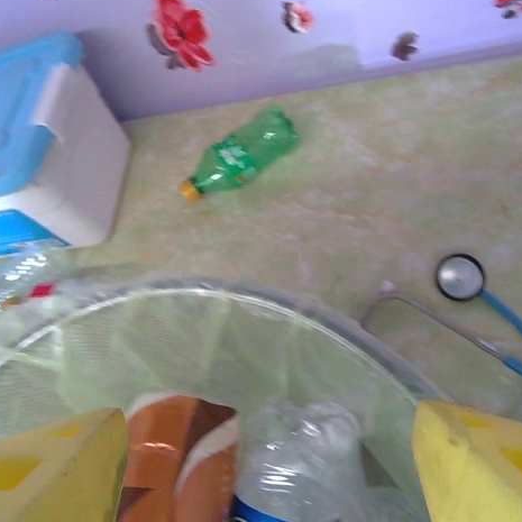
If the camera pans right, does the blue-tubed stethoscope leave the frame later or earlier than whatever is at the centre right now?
Later

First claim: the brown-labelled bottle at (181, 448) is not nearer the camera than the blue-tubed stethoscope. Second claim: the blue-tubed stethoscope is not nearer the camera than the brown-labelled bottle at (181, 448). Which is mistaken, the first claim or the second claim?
The first claim

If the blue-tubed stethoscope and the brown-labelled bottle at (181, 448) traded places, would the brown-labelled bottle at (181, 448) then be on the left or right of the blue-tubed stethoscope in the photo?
Right

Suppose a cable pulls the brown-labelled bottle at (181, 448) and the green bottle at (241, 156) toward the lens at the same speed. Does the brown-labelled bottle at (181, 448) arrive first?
Yes

